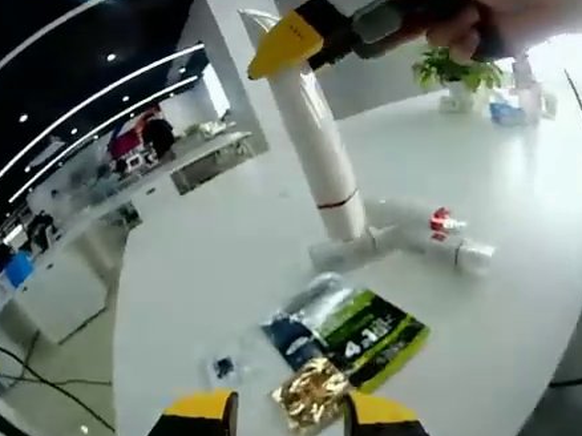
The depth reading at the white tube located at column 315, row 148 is 18.4 cm.
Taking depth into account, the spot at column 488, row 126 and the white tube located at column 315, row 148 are 80.4 cm apart.
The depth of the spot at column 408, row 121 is 94.5 cm.
